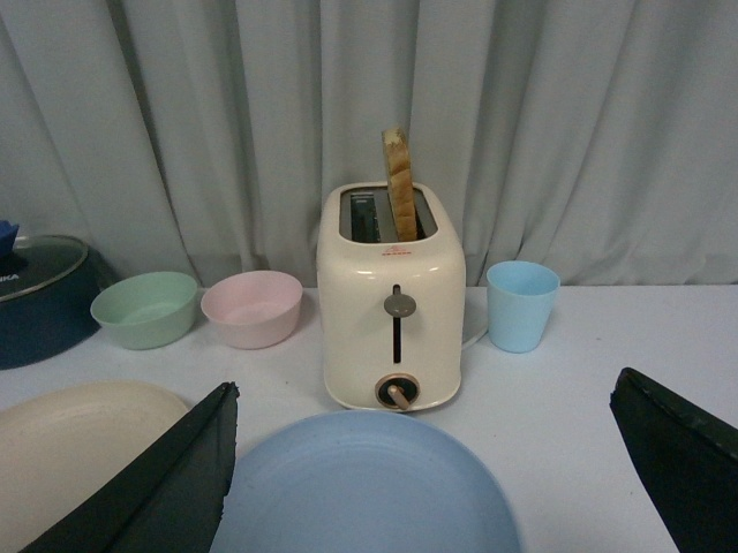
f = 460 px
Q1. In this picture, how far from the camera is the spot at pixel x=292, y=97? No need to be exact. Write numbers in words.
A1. Forty-seven centimetres

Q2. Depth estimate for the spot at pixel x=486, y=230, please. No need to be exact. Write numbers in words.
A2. Fifty-seven centimetres

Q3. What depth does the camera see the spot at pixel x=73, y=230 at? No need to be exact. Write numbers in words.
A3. Fifty-nine centimetres

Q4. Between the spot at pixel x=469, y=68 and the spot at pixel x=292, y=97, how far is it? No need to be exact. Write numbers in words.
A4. Eighteen centimetres

